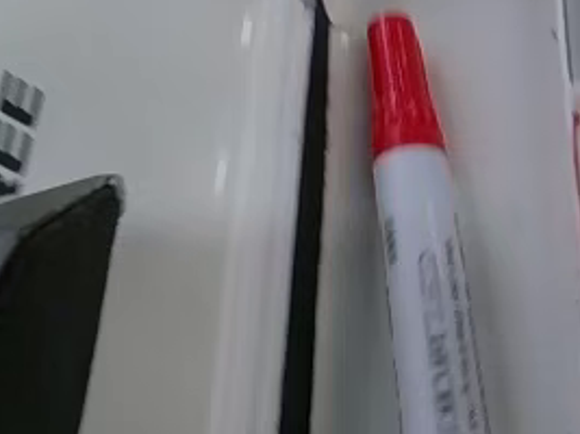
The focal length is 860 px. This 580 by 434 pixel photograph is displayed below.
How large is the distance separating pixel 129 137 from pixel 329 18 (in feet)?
0.17

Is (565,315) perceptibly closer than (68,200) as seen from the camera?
No

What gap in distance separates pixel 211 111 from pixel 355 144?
0.091 feet

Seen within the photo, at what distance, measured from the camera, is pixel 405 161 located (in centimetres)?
14.6

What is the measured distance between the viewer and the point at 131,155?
0.468 feet

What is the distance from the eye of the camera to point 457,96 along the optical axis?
0.526 ft

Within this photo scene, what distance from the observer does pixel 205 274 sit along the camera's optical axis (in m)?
0.14

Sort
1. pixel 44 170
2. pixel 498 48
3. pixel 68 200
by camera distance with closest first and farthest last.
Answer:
pixel 68 200 → pixel 44 170 → pixel 498 48

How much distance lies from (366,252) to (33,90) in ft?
0.20

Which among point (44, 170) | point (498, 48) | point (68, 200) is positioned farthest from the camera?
point (498, 48)

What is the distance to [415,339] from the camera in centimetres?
13.5

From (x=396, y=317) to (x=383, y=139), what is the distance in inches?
1.24

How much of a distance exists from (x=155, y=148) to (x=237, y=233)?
0.79 inches

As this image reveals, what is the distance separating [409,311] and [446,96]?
0.151ft

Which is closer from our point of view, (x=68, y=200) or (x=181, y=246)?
(x=68, y=200)

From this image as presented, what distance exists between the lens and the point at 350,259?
0.15 meters

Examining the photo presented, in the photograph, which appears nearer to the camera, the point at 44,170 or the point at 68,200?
the point at 68,200

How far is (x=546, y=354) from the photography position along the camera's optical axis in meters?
0.14

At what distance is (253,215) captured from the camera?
0.493 feet

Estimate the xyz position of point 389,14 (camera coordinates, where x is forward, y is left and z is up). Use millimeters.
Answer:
(163, -19, 39)

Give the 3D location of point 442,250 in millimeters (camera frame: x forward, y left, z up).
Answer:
(141, -25, -5)

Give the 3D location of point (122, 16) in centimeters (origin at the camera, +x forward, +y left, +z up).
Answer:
(15.1, 2.9, 3.5)

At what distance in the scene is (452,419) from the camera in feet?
0.43
